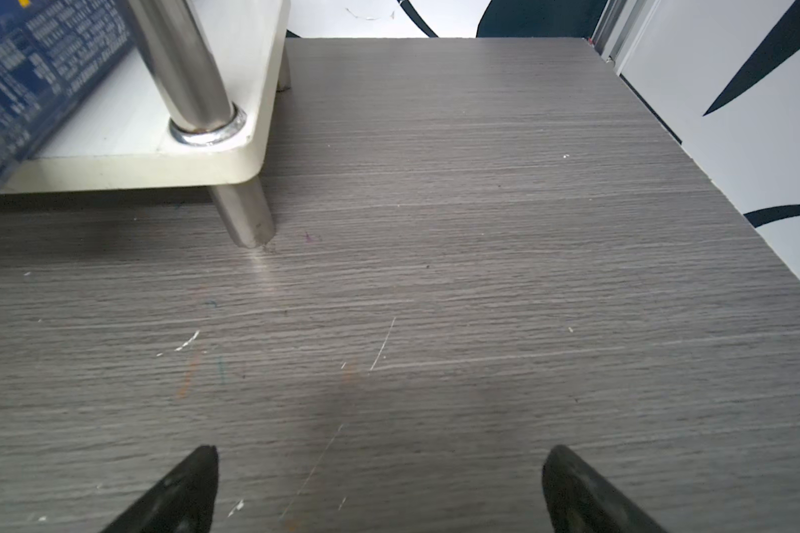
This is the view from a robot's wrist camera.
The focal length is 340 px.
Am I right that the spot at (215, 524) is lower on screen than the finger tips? Yes.
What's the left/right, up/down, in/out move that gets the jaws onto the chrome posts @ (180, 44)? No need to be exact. About 74 mm to the left, 101 mm up and 74 mm forward.
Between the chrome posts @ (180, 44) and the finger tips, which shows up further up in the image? The chrome posts @ (180, 44) is further up in the image.
